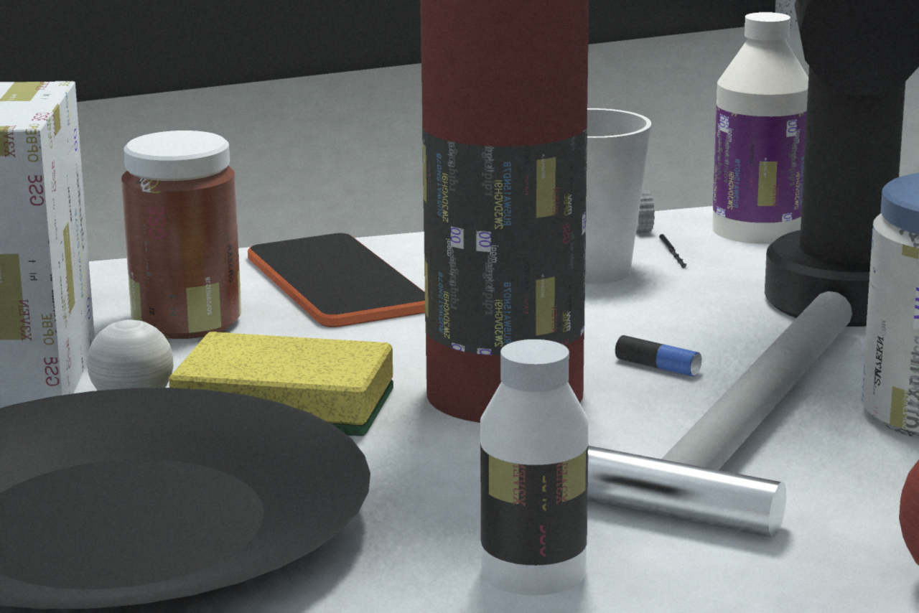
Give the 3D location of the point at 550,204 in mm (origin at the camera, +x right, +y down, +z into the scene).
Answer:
(47, -53, 1022)

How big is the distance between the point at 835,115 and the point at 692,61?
3.954 m

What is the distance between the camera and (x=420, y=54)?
16.638ft

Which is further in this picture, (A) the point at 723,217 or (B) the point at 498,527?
(A) the point at 723,217

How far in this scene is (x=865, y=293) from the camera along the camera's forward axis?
1.182m

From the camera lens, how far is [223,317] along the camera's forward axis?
1.186 m

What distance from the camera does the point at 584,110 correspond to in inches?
40.48

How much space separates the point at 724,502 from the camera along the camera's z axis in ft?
3.030

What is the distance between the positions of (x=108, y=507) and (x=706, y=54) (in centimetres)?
433.3

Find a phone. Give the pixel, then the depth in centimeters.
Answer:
(338,279), 126.0 centimeters

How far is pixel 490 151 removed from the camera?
100.6cm

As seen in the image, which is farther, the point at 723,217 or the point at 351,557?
the point at 723,217

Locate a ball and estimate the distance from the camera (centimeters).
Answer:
(129, 357), 106.0 centimeters

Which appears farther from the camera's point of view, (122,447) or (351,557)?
(122,447)

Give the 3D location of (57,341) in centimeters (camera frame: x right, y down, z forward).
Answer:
(-21.7, 1.9, 105.8)

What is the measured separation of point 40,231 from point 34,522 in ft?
0.567

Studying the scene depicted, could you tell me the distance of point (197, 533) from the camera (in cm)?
92.8

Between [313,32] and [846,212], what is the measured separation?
3839 mm

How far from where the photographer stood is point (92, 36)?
15.378 feet
